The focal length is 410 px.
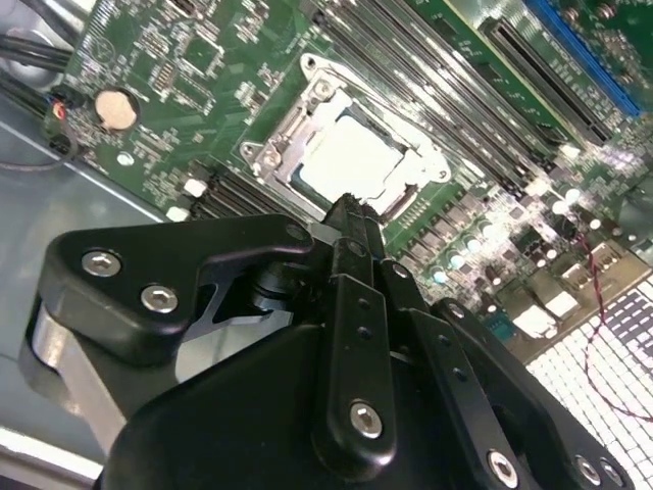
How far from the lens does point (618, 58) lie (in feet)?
0.564

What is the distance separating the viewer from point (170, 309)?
6.9 centimetres

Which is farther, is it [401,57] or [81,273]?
[401,57]

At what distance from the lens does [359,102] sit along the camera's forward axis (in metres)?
0.206

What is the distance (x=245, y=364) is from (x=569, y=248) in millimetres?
248

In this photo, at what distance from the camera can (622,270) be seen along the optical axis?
23.2cm

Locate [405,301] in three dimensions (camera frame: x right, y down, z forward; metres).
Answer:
(0.022, 0.016, 0.109)

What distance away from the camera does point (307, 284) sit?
0.111 meters

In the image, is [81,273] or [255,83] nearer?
[81,273]

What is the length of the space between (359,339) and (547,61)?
196 millimetres

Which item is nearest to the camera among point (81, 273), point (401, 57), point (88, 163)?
point (81, 273)

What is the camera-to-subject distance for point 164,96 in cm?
20.9

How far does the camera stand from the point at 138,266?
74 millimetres

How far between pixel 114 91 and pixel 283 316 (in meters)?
0.162

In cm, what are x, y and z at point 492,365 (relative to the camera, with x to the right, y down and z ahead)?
(4.1, 3.0, 10.0)

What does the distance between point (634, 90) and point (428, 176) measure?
101 mm

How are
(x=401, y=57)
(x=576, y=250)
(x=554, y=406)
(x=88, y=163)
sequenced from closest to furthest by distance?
(x=554, y=406), (x=401, y=57), (x=88, y=163), (x=576, y=250)

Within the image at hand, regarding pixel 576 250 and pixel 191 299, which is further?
pixel 576 250

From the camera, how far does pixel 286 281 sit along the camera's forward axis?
0.353ft

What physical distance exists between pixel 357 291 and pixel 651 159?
0.227 m

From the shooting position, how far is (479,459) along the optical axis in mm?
63

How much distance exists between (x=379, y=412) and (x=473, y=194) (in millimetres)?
196

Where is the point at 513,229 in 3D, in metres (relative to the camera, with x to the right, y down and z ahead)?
(0.116, -0.009, 0.247)
